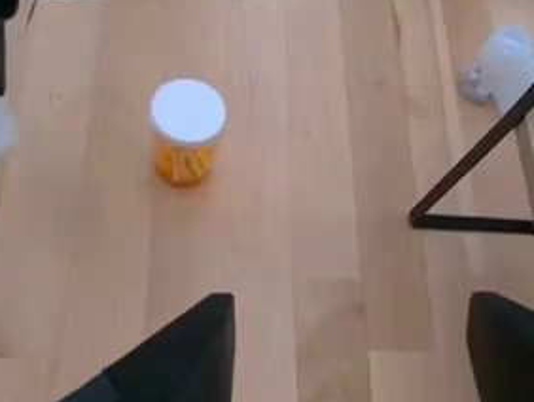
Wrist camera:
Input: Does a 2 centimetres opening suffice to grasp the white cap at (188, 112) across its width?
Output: No
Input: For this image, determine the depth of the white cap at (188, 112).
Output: Around 367 millimetres
